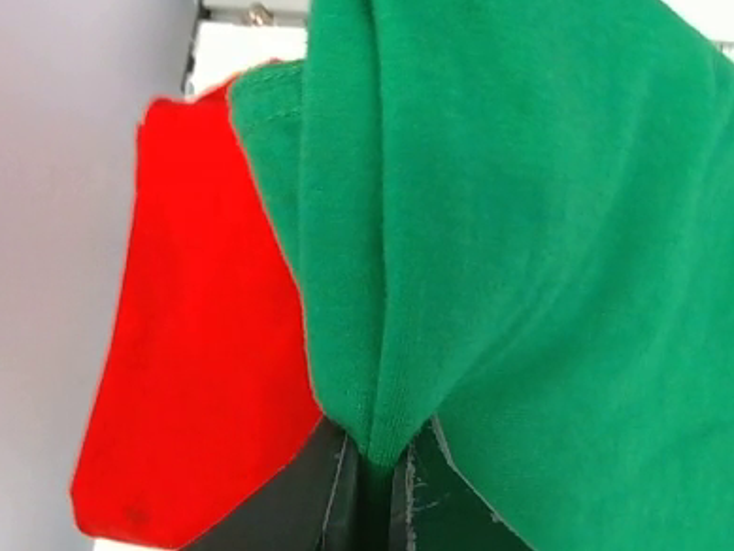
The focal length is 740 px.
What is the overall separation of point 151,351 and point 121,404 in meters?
0.025

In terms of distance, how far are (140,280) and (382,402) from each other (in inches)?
9.56

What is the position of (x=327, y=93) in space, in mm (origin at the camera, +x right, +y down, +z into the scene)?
(-6, -29, 118)

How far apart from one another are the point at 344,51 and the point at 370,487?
68 mm

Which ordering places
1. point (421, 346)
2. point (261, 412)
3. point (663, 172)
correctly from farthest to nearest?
point (261, 412)
point (663, 172)
point (421, 346)

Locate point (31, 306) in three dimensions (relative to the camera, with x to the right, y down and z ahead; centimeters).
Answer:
(-16.0, 1.5, 36.3)

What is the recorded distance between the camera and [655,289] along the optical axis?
17.9cm

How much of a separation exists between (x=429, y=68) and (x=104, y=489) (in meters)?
0.254

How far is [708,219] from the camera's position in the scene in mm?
203

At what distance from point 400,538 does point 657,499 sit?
14.6 cm

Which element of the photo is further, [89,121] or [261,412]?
[89,121]

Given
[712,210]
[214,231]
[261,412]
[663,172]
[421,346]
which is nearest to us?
[421,346]

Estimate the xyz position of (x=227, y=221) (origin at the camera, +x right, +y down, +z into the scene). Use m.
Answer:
(-0.058, -0.023, 0.317)

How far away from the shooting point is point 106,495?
1.020 feet

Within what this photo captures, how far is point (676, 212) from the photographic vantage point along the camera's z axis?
180mm

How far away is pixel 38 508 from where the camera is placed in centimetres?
38.3

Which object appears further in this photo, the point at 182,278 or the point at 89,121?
the point at 89,121

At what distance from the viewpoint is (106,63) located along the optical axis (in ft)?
1.245

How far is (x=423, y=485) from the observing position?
0.095 m

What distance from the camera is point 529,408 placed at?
0.159m

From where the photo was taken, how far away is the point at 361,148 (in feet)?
0.385

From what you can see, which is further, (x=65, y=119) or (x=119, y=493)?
(x=65, y=119)

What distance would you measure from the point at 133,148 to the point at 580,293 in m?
0.303
